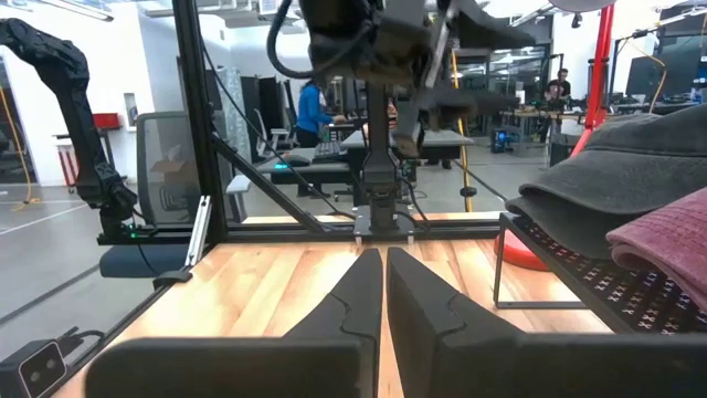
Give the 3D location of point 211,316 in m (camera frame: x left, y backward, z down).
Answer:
(0.198, -0.506, 0.164)

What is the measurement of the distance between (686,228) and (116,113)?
538.4 centimetres

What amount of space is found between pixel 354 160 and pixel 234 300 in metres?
0.82

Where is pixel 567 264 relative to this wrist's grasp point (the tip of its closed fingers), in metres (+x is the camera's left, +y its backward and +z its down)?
(-0.182, -0.207, 0.038)

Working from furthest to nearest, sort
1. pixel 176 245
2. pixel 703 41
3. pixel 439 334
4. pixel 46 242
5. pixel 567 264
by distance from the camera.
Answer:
pixel 703 41, pixel 46 242, pixel 176 245, pixel 567 264, pixel 439 334

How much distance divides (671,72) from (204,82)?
503.2 centimetres

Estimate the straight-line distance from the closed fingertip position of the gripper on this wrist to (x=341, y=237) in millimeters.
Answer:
655

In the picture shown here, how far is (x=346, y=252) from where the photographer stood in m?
0.70

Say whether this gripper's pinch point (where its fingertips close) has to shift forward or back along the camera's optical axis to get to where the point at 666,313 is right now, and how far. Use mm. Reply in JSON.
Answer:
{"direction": "forward", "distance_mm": 128}

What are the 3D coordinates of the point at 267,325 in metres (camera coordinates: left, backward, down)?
(0.112, -0.479, 0.167)

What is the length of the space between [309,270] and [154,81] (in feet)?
16.29

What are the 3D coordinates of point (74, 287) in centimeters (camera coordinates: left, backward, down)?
(185.4, -237.4, 58.4)

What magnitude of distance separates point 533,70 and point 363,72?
16.916 ft

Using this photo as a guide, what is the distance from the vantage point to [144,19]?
4.43m

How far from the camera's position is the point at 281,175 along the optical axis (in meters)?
1.21

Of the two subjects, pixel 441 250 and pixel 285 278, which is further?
pixel 441 250

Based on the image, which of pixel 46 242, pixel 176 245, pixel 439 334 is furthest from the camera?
pixel 46 242

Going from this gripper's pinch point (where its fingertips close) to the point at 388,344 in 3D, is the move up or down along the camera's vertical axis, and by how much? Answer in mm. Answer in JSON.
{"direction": "down", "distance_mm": 154}

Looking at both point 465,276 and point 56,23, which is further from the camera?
point 56,23

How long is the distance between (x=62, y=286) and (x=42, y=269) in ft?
1.56

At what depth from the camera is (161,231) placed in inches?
31.91

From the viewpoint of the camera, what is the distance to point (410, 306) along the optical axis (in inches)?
3.05

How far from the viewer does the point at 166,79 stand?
15.428 ft

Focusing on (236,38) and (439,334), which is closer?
(439,334)

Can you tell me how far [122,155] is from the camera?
4509 millimetres

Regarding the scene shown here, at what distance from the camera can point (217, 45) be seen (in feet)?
15.22

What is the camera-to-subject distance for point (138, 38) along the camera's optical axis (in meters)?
4.42
